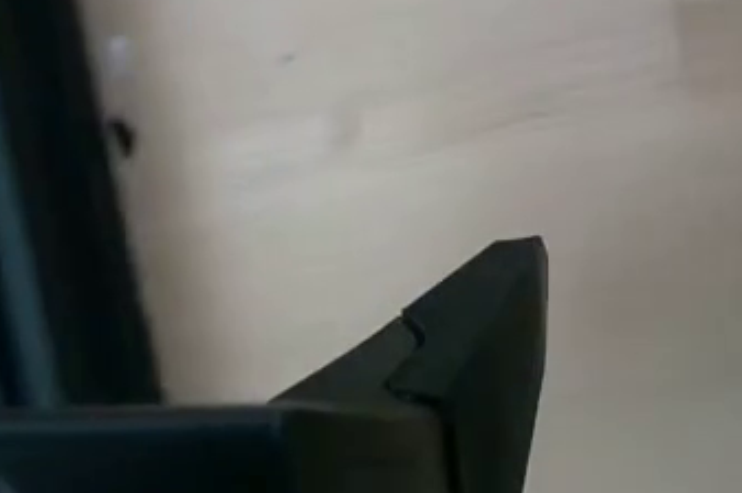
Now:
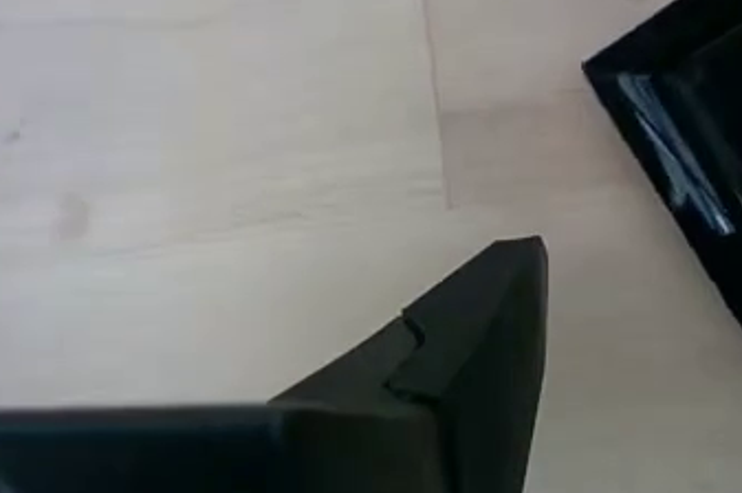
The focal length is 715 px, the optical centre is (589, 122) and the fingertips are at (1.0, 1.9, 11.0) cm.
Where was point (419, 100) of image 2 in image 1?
out of view
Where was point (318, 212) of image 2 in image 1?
[559, 110]
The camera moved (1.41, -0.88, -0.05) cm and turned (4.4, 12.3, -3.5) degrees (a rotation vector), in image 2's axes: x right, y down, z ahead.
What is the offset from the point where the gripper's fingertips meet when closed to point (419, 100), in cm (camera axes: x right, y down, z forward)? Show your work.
Same point in image 1: out of view, so can't triangulate
Depth by eye: about 11.9 cm
Right of the camera = (x - centre x) * depth / focal length = (419 - 589) * 11.9 / 715 = -2.8 cm
Down from the camera = (y - centre y) * depth / focal length = (100 - 122) * 11.9 / 715 = -0.4 cm
From the fingertips = (right, down, depth) - fingertips = (-2.8, -0.4, 11.9) - (1.0, 1.9, 11.0) = (-3.8, -2.3, 0.9) cm
If I closed now, would that point be between the fingertips? no
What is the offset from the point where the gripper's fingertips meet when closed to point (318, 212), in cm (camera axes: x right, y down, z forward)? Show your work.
Same point in image 1: (559, 110)
Lens distortion: small
With the camera's turn undone = (559, 110) rotated by (-4.4, -12.3, 3.5) degrees = (400, 159)
Disparity in x = 400 - 318 = 82 px
Pixels from centre = 400 - 589 = -189 px
Depth = (focal length * move right - pixels from centre * move ahead) / disparity = (715 * 1.41 - (-189) * (-0.05)) / 82 = (1008.15 - 9.45) / 82 = 998.7 / 82 = 12.2 cm
Right of the camera = (x - centre x) * depth / focal length = (318 - 589) * 12.2 / 715 = -4.6 cm
Down from the camera = (y - centre y) * depth / focal length = (212 - 122) * 12.2 / 715 = 1.5 cm
From the fingertips = (right, down, depth) - fingertips = (-4.6, 1.5, 12.2) - (1.0, 1.9, 11.0) = (-5.6, -0.4, 1.2) cm
If I closed now, would that point be between the fingertips? no
